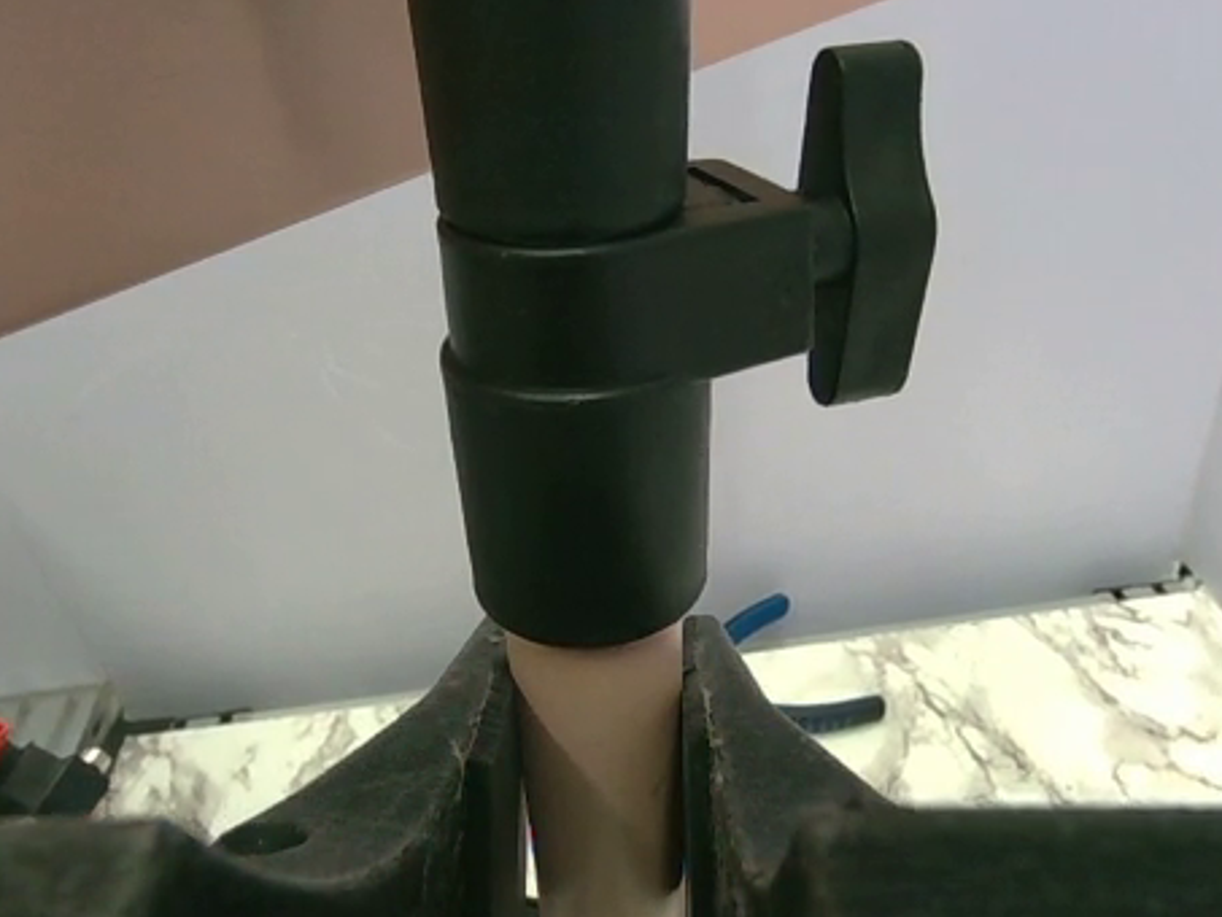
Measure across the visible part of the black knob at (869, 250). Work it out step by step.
Physical size: about 3.7 cm
Edges: (858, 47), (878, 395)
Apparent size = sqrt((878 - 858)^2 + (395 - 47)^2) = 349 px
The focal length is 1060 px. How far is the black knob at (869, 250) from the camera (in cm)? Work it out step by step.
Distance = focal length * physical size / apparent size = 1060 * 3.7 / 349 = 11.2 cm
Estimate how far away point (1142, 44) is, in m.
0.56
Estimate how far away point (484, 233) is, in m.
0.09
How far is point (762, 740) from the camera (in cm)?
9.6
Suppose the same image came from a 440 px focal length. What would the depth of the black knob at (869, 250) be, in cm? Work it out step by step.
Distance = focal length * physical size / apparent size = 440 * 3.7 / 349 = 4.7 cm
